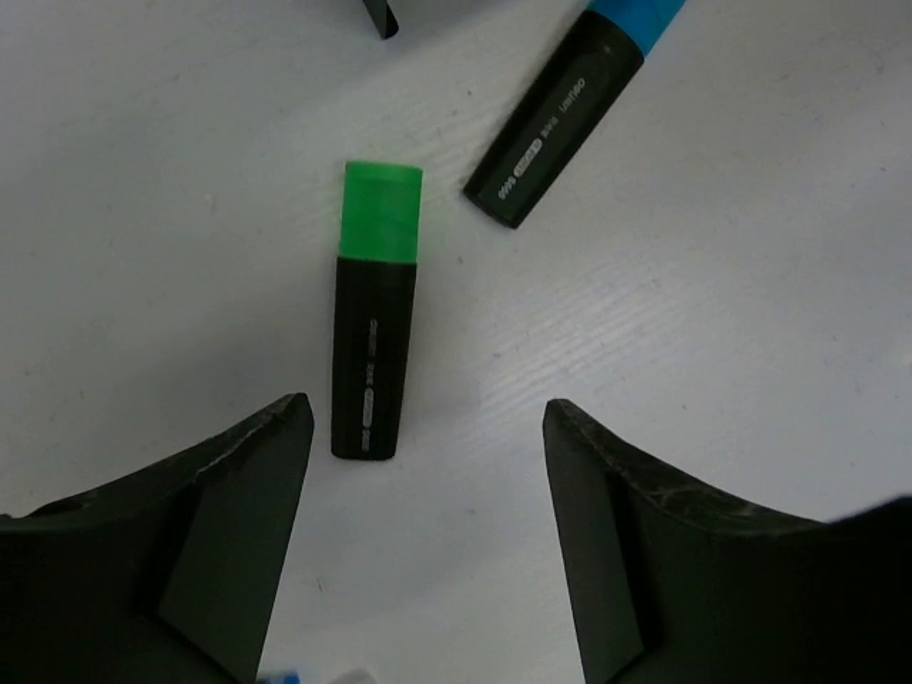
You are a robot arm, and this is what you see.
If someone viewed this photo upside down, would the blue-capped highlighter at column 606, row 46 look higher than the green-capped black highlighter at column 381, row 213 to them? No
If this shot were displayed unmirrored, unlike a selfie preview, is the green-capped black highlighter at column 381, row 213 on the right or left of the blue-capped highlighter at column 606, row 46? Left
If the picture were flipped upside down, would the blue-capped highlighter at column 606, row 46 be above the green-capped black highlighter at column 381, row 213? No
